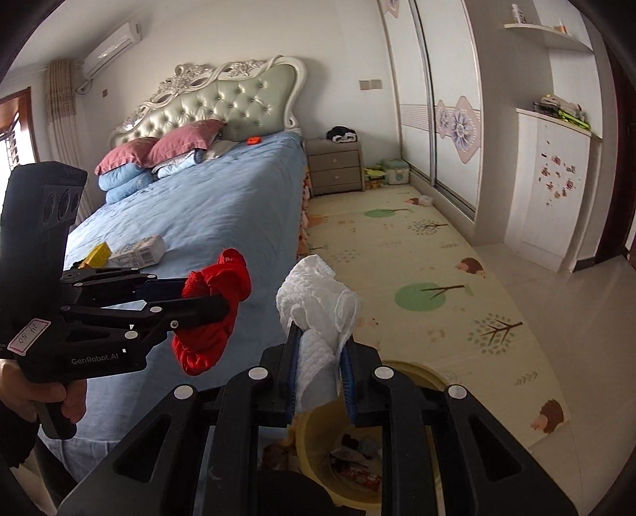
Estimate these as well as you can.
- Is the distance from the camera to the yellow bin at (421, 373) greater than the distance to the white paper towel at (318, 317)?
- Yep
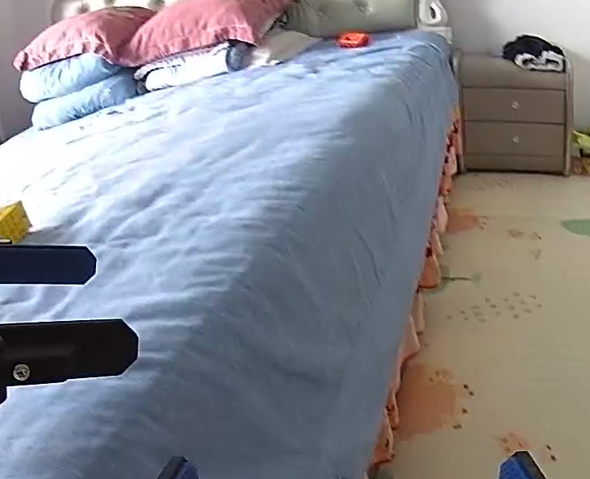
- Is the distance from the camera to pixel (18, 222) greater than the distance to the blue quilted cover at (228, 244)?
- Yep
